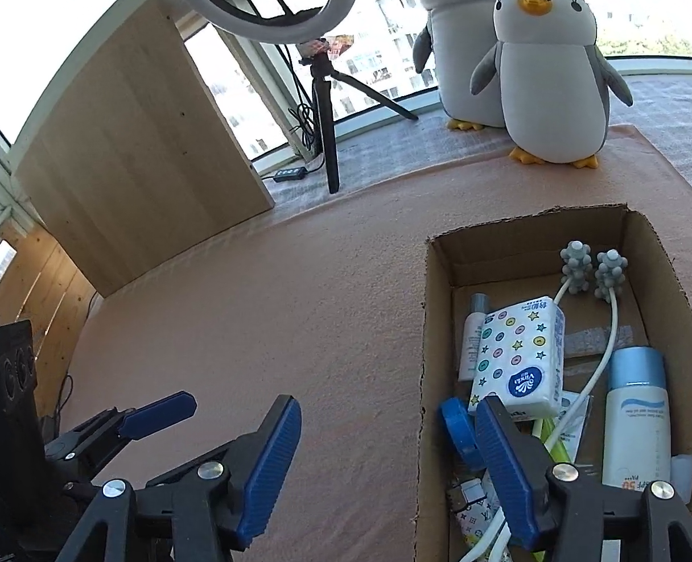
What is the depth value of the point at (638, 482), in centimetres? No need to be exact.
12 centimetres

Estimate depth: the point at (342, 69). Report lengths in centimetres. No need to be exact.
51 centimetres

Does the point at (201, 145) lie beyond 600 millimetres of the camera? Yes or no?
No

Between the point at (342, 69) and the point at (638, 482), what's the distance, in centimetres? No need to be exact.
63 centimetres

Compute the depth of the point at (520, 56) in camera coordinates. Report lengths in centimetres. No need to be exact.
26 centimetres

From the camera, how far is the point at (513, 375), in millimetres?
176 millimetres

